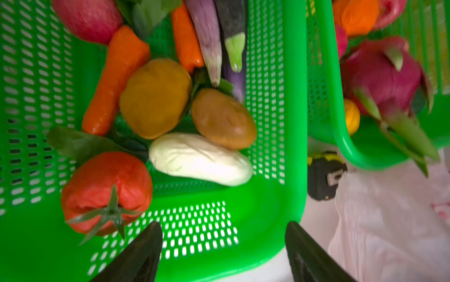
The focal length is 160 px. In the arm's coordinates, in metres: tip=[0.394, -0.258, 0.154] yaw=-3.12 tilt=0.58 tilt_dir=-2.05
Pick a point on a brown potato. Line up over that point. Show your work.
Brown potato: pixel (224, 121)
Where the gripper would land: (194, 182)
Error right in the image ≈ 0.025 m
Error up in the image ≈ 0.073 m
Image right, in the arm's axes = (cos(yaw), sin(yaw)) = (cos(-3.12), sin(-3.12)) = (-1.000, -0.022)
Image up, in the arm's axes = (-sin(yaw), cos(yaw)) = (0.022, -1.000)
Move = error right × image right + error up × image up = 0.025 × (-1.000, -0.022) + 0.073 × (0.022, -1.000) = (-0.023, -0.074) m
Target = tip + move = (0.394, -0.258) + (-0.023, -0.074) = (0.371, -0.332) m
Length of the move = √((-0.023)² + (-0.074)²) = 0.077 m
Already lined up (within 0.02 m)? 0.077 ≥ 0.02, so no
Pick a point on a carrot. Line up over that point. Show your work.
Carrot: pixel (129, 52)
Where the gripper would land: (194, 182)
Error right in the image ≈ -0.074 m
Error up in the image ≈ 0.142 m
Image right, in the arm's axes = (cos(yaw), sin(yaw)) = (cos(-3.12), sin(-3.12)) = (-1.000, -0.022)
Image up, in the arm's axes = (-sin(yaw), cos(yaw)) = (0.022, -1.000)
Move = error right × image right + error up × image up = -0.074 × (-1.000, -0.022) + 0.142 × (0.022, -1.000) = (0.077, -0.140) m
Target = tip + move = (0.394, -0.258) + (0.077, -0.140) = (0.471, -0.398) m
Length of the move = √(0.077² + (-0.140)²) = 0.160 m
Already lined up (within 0.02 m)? 0.160 ≥ 0.02, so no
